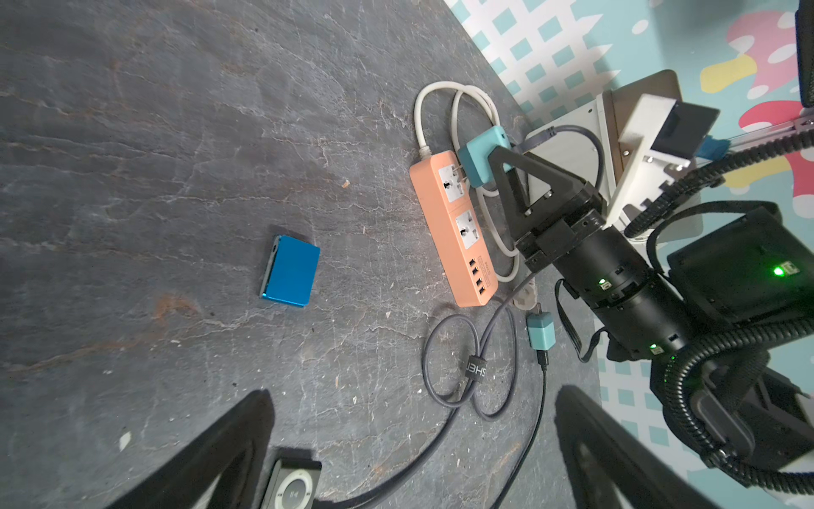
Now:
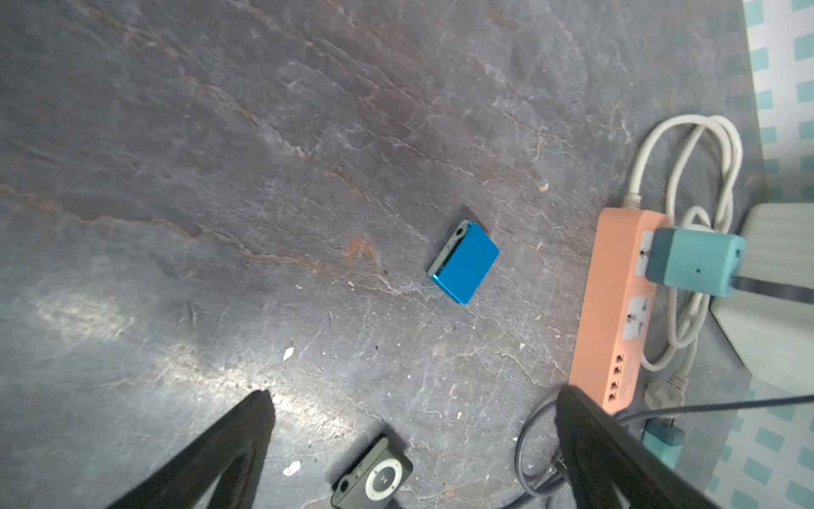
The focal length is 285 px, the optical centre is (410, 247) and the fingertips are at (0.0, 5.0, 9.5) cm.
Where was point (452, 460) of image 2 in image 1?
[366, 441]
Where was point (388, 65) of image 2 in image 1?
[127, 136]
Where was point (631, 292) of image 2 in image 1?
[453, 215]
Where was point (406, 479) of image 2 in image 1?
[319, 480]
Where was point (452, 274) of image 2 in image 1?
[280, 285]
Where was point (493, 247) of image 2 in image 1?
[312, 247]
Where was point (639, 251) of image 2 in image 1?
[442, 184]
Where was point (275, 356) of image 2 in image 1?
[109, 452]
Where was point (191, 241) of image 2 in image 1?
out of view
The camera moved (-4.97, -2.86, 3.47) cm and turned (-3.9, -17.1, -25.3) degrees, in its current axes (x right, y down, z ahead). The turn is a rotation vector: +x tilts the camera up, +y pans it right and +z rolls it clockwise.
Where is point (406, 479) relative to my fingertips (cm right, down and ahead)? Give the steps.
In image 1: (319, 480)
Lens distortion: small
With the camera's turn undone = (319, 480) rotated by (3.9, 17.1, 25.3) degrees = (332, 396)
Disparity in y = 396 - 479 = -83 px
Pixels from centre = 396 - 247 = 149 px
Depth = (focal length · move down - pixels from centre · move ahead) / disparity = (285 · (-2.86) - 149 · 3.47) / (-83) = (-815.1 - 517.03) / (-83) = -1332.13 / (-83) = 16.0 cm
Right of the camera ≈ -0.2 cm
Down from the camera ≈ 12.2 cm
From the fingertips = (right, down, depth) - fingertips = (-0.2, 12.2, 16.0) - (0.0, 5.0, 9.5) = (-0.2, 7.2, 6.5) cm
Would closing now pinch that exact spot? no
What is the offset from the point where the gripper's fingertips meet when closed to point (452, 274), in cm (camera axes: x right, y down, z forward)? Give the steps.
In image 1: (280, 285)
Lens distortion: small
With the camera's turn undone = (280, 285) rotated by (3.9, 17.1, 25.3) degrees = (371, 227)
Disparity in x = 371 - 452 = -81 px
Pixels from centre = 371 - 410 = -39 px
Depth = (focal length · move right - pixels from centre · move ahead) / disparity = (285 · (-4.97) - (-39) · 3.47) / (-81) = (-1416.45 - (-135.33)) / (-81) = -1281.12 / (-81) = 15.8 cm
Right of the camera = (x - centre x) · depth / focal length = (452 - 410) · 15.8 / 285 = 2.3 cm
Down from the camera = (y - centre y) · depth / focal length = (274 - 247) · 15.8 / 285 = 1.5 cm
From the fingertips = (right, down, depth) - fingertips = (2.3, 1.5, 15.8) - (0.0, 5.0, 9.5) = (2.3, -3.5, 6.3) cm
Would closing now pinch that exact spot? no
